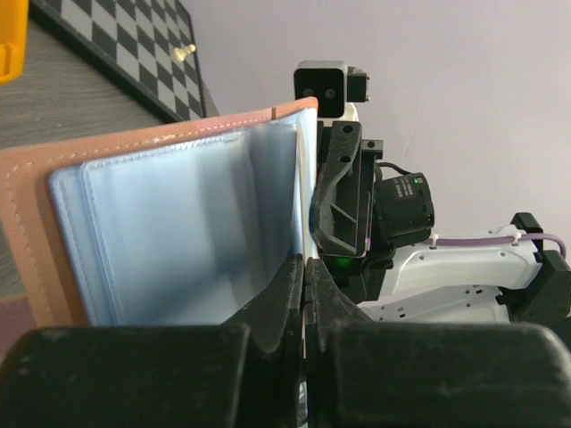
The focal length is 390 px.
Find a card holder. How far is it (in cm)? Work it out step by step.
Location: (181, 223)
Opposite edges: (70, 260), (301, 208)
Size in the image = sqrt((301 - 70)^2 + (260 - 208)^2) = 237 px
Actual size: about 7.9 cm
Distance from the camera = focal length * actual size / size in the image = 390 * 7.9 / 237 = 13.0 cm
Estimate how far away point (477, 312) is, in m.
0.485
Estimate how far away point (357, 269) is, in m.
0.385
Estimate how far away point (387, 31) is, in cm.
69.9
